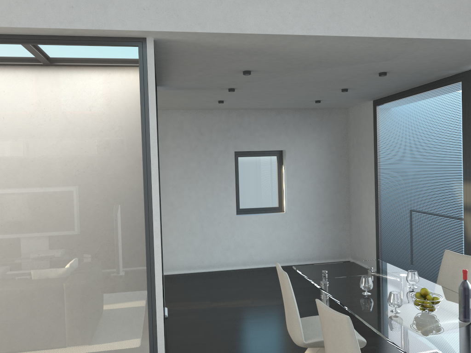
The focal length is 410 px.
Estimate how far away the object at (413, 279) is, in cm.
327.5
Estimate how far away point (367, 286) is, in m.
3.10
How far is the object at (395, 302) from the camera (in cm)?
276.2
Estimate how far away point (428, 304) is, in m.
2.68
